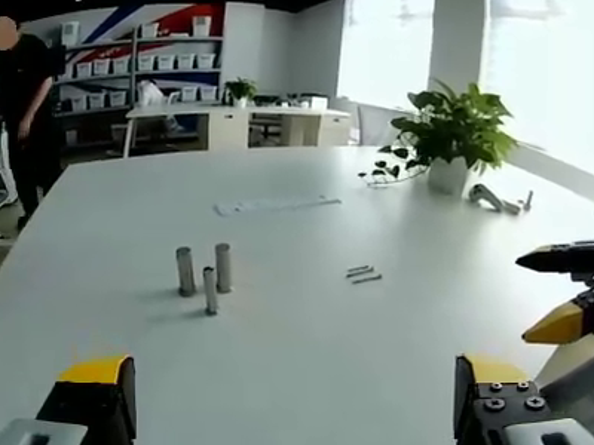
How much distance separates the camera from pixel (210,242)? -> 20.6 in
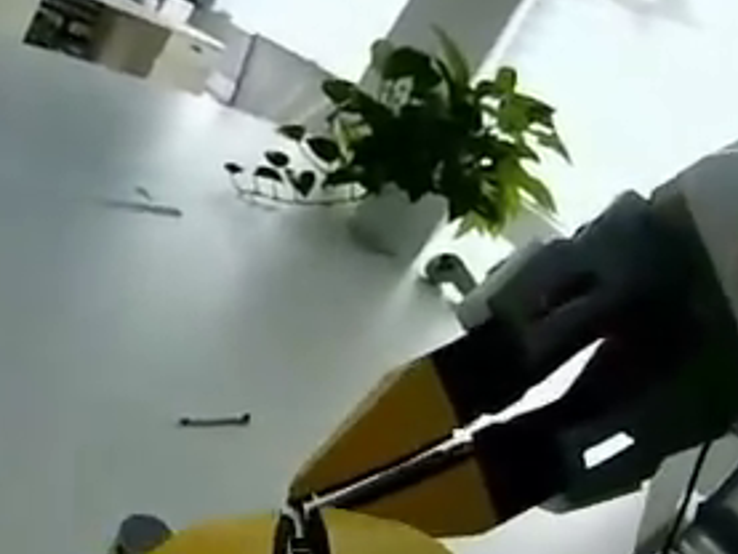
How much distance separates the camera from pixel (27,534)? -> 7.5 in
